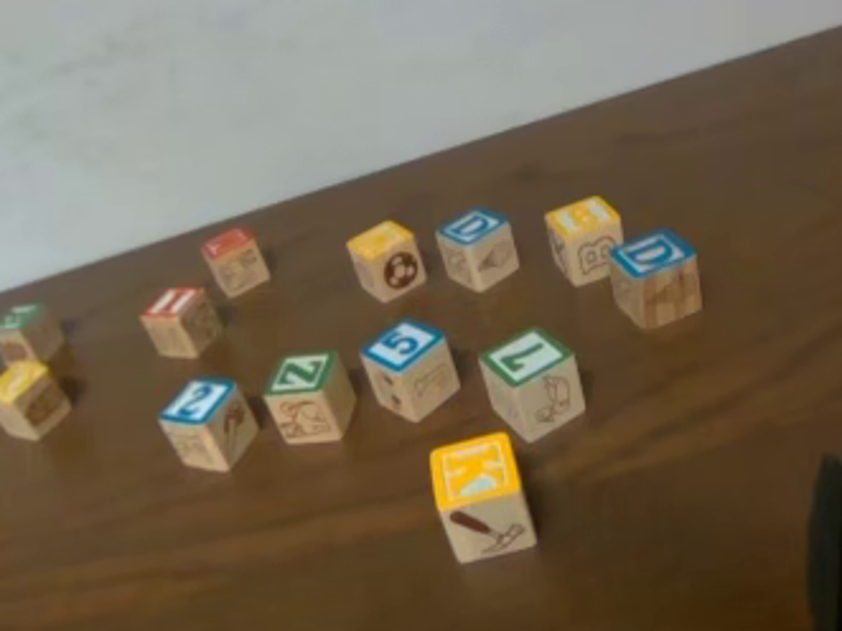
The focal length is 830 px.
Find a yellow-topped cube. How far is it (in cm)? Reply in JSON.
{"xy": [489, 527], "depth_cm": 29.1}
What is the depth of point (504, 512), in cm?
28.7
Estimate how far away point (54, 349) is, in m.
0.534
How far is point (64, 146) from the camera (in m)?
0.596
